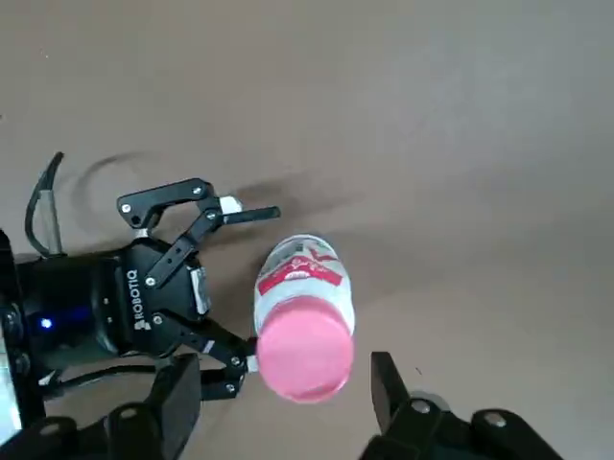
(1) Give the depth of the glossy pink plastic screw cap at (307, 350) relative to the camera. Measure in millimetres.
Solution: I'd say 145 mm.
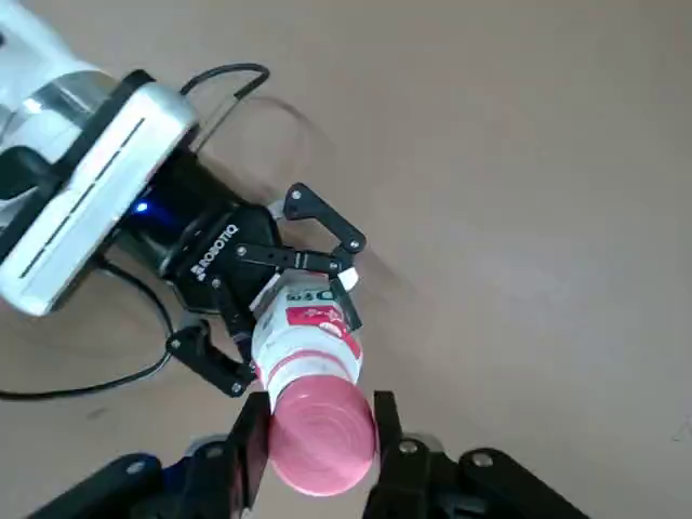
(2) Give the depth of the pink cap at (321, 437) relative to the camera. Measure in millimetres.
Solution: I'd say 138 mm.
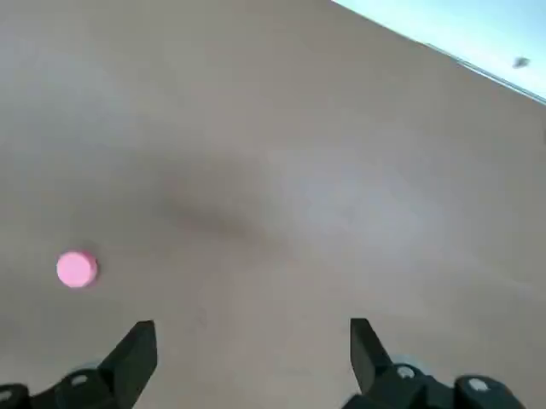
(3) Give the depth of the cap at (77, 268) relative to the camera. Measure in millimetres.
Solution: I'd say 373 mm.
